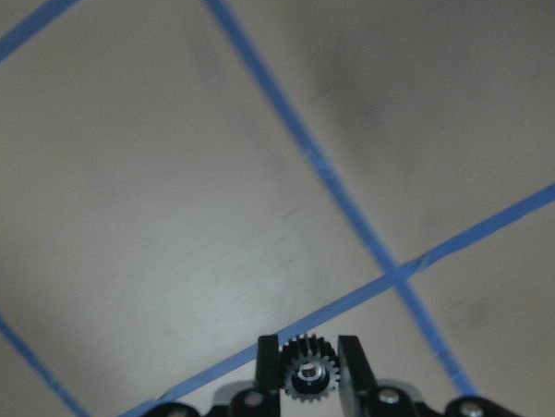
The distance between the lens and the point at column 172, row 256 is 28 centimetres.
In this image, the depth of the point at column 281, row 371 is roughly 14 centimetres.
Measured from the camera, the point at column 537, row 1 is 23 centimetres away.
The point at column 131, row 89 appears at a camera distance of 25 centimetres.
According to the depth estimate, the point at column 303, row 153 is 25 centimetres from the camera.
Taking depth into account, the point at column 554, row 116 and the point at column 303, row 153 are 14 centimetres apart.
